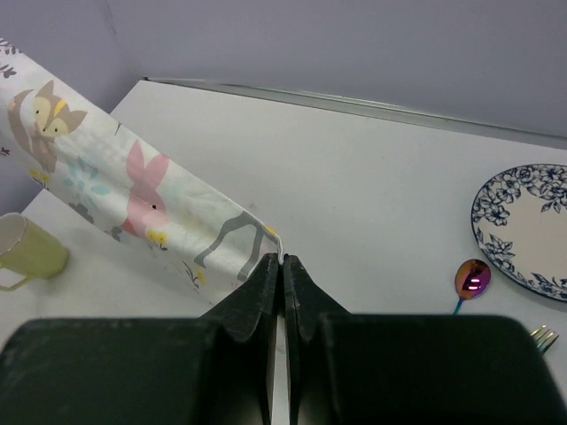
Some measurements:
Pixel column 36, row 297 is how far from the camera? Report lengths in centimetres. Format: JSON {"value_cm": 59.6}
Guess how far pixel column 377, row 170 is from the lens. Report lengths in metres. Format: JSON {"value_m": 0.595}
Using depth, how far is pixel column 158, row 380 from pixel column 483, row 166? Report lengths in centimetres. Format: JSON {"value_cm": 63.0}
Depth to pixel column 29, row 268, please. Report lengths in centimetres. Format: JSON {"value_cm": 56.1}
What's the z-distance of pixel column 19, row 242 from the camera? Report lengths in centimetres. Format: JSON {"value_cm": 52.5}
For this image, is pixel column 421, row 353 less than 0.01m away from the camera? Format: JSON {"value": false}
